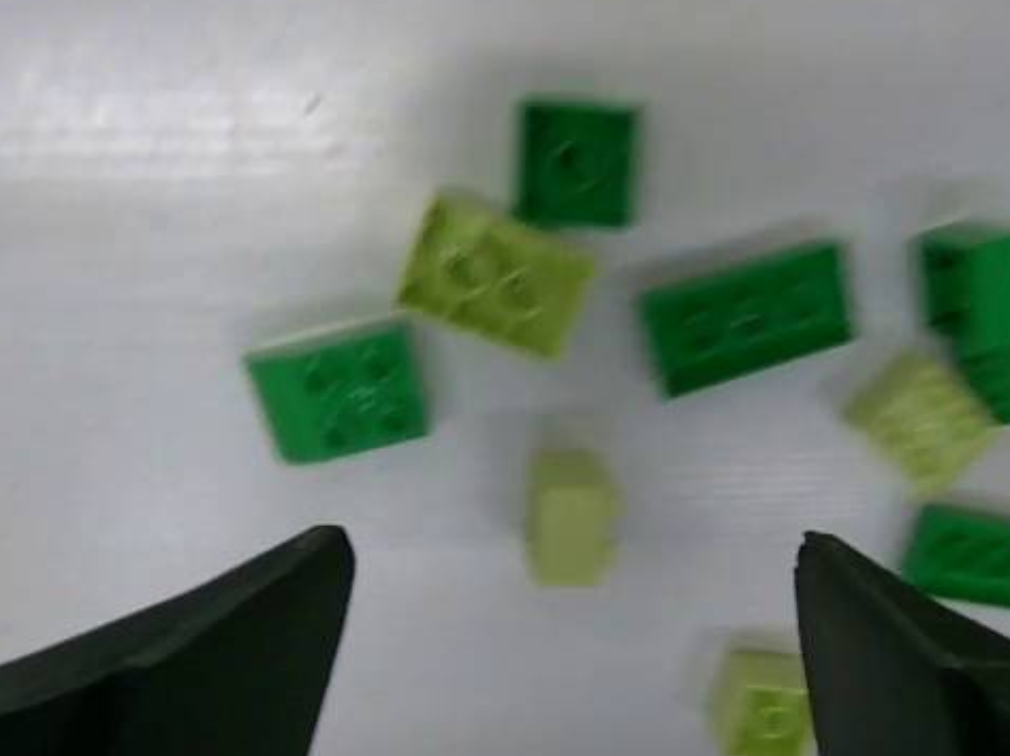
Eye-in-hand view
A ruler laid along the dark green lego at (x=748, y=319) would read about 6.1 cm.
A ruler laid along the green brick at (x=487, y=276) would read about 4.5 cm.
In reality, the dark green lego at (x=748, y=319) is 3.1 cm wide.
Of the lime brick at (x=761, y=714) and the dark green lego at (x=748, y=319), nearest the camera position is the dark green lego.
